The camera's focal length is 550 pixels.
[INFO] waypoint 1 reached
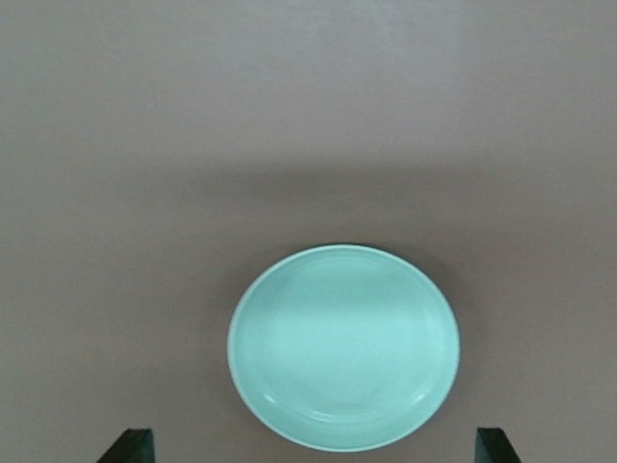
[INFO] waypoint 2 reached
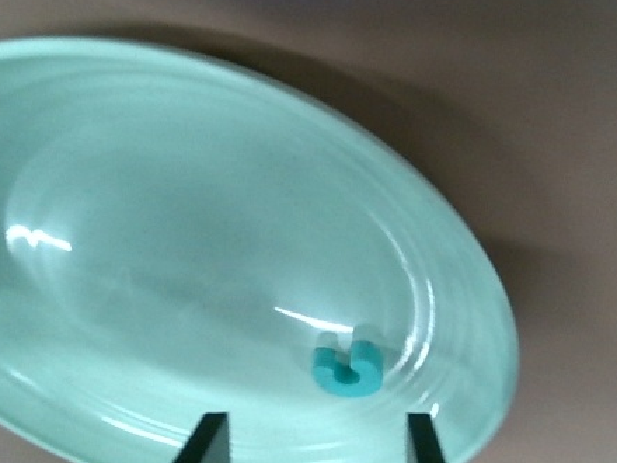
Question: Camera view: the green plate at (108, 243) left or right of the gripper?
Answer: That's left.

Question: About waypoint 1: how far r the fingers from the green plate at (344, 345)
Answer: My estimate: 33.0 centimeters.

